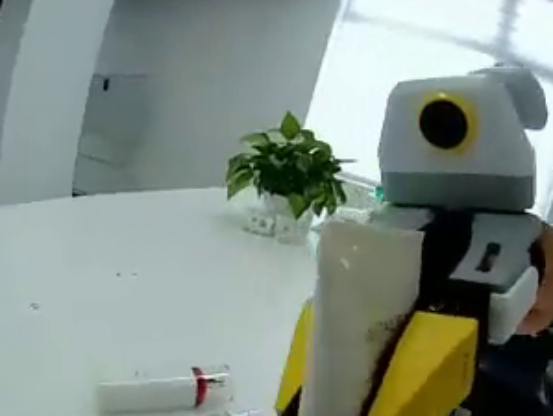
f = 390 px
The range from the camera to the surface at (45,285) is 2 ft.
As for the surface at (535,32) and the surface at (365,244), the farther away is the surface at (535,32).
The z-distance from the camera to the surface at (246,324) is 2 ft.
